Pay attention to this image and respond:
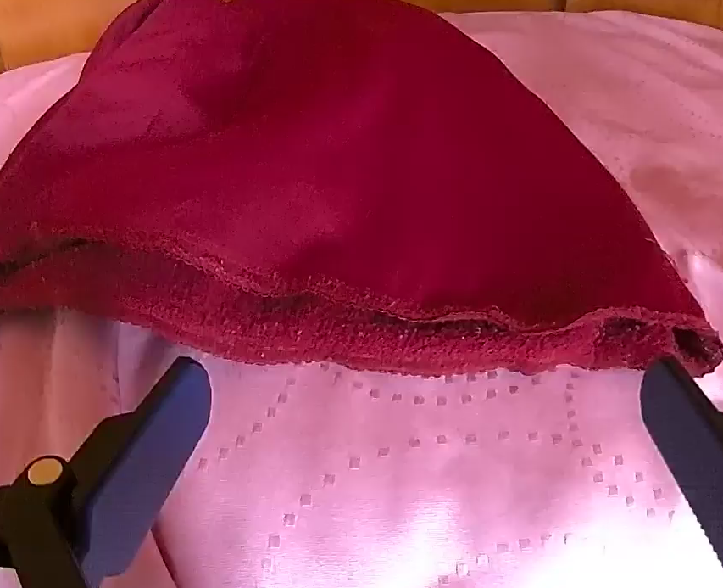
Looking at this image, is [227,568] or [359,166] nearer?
[227,568]

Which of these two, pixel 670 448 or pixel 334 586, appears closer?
pixel 670 448

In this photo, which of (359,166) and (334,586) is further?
(359,166)

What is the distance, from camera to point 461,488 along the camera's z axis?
17.9 centimetres

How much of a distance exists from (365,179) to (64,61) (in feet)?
1.457

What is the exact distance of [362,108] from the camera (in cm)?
27.2

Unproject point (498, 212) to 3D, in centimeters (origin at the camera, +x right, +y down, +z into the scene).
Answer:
(6.3, -3.7, 23.0)

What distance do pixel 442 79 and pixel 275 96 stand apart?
10.2cm

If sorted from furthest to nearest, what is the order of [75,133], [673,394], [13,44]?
[13,44]
[75,133]
[673,394]

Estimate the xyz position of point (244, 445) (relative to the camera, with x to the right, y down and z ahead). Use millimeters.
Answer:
(-46, 60, 195)

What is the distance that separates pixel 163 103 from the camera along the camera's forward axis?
0.299 meters

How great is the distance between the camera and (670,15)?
1.656 feet

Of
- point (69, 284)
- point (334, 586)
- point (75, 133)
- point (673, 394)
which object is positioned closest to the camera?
point (673, 394)

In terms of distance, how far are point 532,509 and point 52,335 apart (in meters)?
0.220

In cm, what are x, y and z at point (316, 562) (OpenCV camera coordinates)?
(-1.8, 9.4, 16.4)

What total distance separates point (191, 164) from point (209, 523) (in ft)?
0.530

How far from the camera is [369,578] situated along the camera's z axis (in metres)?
0.161

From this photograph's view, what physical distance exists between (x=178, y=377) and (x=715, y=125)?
0.424 m

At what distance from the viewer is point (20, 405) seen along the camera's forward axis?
19.1 centimetres

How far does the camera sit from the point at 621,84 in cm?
37.5

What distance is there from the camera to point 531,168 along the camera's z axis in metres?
0.243

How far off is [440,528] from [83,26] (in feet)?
2.073

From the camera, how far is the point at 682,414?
0.277ft
